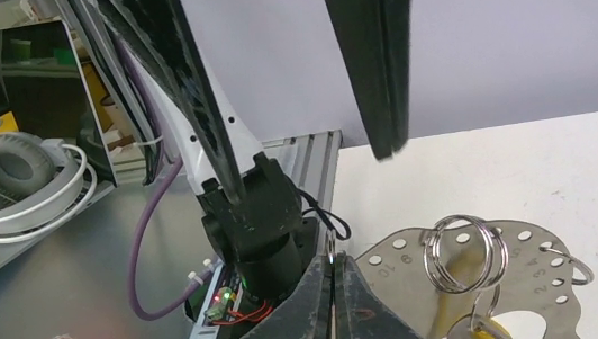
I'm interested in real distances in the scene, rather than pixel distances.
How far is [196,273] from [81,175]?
0.860ft

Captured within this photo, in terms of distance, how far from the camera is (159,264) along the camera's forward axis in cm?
58.6

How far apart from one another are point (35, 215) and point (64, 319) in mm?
176

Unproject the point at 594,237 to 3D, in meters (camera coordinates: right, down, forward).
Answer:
(0.281, 0.064, 0.436)

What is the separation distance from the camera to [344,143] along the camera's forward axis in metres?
0.746

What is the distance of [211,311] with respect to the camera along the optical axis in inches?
19.25

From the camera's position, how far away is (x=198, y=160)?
0.421m

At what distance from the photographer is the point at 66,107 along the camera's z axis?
0.751m

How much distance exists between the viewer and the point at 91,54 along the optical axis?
703mm

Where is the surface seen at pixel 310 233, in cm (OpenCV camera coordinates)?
(1.4, 7.2, 53.8)

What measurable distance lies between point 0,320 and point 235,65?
43.0cm

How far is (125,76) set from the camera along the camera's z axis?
72.1 centimetres

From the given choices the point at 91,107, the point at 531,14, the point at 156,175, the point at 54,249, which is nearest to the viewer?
the point at 531,14

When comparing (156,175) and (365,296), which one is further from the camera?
(156,175)

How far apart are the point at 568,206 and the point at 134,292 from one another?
1.567 feet

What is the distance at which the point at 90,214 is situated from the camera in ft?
2.380

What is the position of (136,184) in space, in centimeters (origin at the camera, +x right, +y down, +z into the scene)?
(-24.6, 2.4, 76.3)

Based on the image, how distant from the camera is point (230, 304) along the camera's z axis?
1.611ft

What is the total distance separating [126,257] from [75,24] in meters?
0.317

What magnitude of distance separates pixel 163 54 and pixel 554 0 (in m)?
0.620

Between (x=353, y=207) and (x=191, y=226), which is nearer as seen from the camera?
(x=353, y=207)

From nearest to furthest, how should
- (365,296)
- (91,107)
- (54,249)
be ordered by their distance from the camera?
(365,296), (54,249), (91,107)

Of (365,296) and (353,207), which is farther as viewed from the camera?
(353,207)
